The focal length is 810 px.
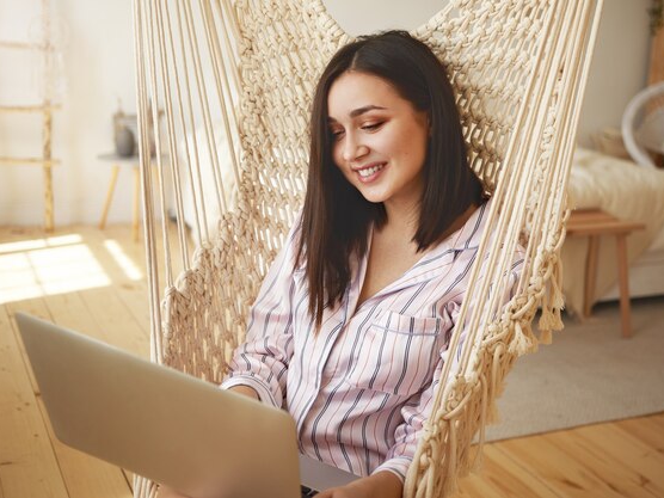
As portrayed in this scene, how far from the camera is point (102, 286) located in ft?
11.3

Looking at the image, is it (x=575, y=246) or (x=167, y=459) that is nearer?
(x=167, y=459)

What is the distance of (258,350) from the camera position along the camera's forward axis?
1399mm

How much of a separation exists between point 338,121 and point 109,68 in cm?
338

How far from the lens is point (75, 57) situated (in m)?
4.30

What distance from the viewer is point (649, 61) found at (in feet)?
17.4

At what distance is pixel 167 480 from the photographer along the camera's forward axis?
964 mm

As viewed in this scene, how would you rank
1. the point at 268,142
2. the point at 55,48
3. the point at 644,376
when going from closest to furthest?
the point at 268,142
the point at 644,376
the point at 55,48

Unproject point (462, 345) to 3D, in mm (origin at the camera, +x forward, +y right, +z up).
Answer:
(1146, 184, -136)

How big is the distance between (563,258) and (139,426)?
8.07 ft

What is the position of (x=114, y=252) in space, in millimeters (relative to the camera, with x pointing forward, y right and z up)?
(3954, -1061, -17)

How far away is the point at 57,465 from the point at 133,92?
2.79 m

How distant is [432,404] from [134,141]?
354cm

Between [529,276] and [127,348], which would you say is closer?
[529,276]

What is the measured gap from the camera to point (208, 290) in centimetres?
147

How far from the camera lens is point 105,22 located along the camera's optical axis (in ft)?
14.1

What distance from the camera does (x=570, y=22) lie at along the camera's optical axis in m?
1.07

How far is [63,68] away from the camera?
4279mm

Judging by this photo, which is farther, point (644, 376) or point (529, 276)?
point (644, 376)

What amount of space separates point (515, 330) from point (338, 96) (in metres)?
0.47

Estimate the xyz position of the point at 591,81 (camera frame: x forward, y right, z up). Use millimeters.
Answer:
(5199, 1658, 1067)

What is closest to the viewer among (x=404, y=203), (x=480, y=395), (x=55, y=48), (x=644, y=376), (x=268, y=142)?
(x=480, y=395)

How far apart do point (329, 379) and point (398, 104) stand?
444 millimetres
